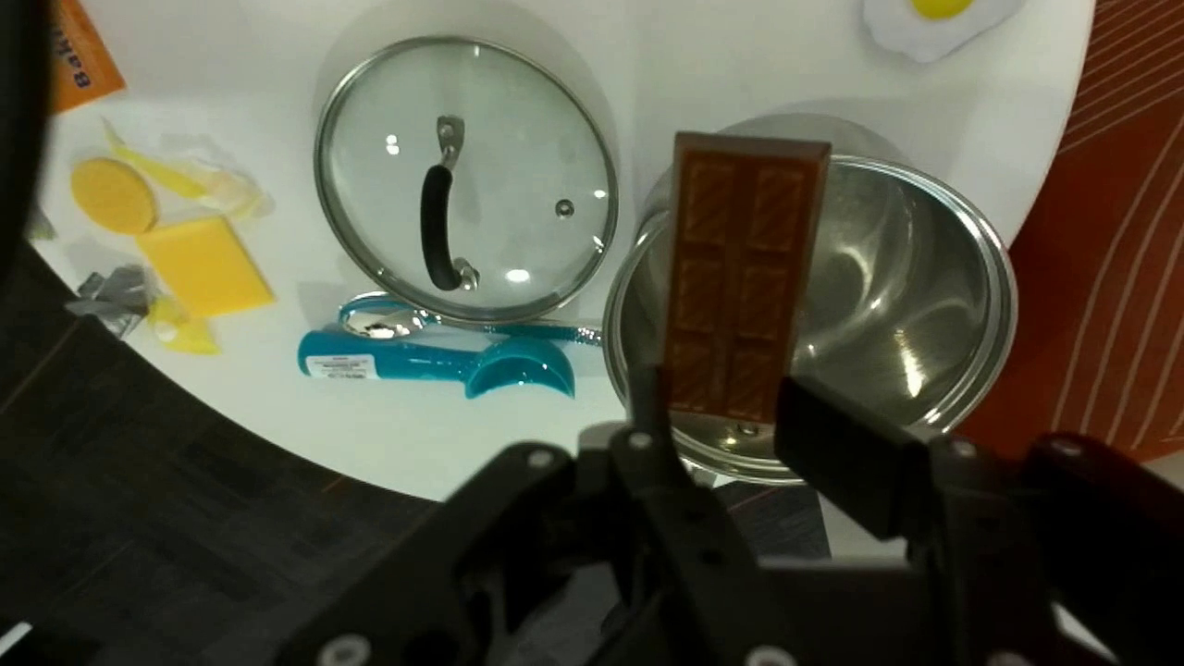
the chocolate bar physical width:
32 mm
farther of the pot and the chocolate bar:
the pot
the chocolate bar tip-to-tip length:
69 mm
